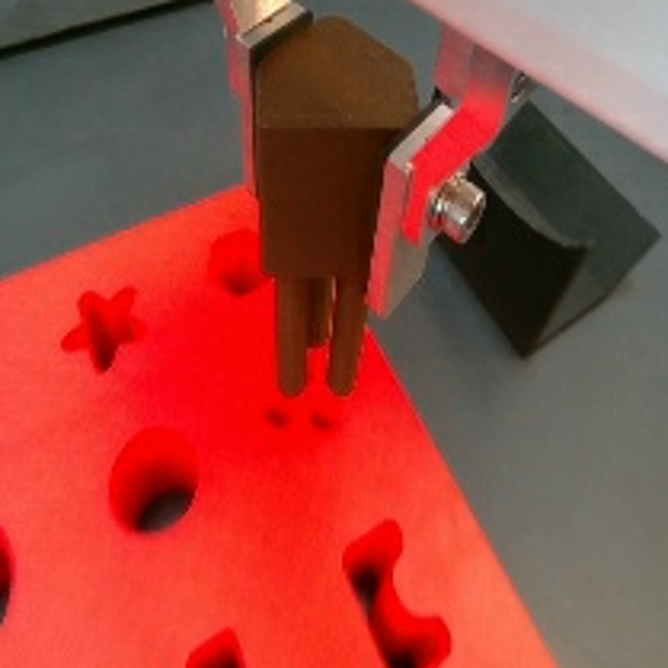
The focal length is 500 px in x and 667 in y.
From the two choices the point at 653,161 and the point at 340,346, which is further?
the point at 653,161

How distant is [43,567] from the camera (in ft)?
0.58

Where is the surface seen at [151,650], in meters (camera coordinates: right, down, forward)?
(-0.064, 0.083, 0.172)

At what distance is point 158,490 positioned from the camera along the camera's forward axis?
23.8 cm

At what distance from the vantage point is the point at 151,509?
0.780 ft

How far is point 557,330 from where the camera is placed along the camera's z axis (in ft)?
1.06

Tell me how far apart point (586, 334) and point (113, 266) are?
28.5cm

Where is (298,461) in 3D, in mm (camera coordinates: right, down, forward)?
(-15, 40, 211)

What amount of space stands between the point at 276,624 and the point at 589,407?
215mm

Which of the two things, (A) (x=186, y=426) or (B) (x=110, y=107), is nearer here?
(A) (x=186, y=426)

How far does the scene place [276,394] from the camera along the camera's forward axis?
22.6cm

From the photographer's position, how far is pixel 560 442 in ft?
0.95

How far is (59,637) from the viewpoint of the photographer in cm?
16.9

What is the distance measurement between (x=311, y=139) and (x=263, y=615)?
131 mm

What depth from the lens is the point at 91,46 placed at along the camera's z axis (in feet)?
1.34

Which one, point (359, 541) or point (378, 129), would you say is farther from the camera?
point (359, 541)

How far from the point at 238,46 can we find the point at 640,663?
0.26m

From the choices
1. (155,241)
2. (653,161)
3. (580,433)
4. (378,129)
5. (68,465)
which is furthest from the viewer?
(653,161)

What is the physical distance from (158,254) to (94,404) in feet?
0.23

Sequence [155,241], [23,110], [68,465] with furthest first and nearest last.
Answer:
[23,110]
[155,241]
[68,465]

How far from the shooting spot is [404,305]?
1.054ft

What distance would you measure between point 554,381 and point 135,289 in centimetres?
24.2

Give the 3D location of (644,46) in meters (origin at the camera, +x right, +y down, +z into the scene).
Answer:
(0.038, -0.026, 0.063)
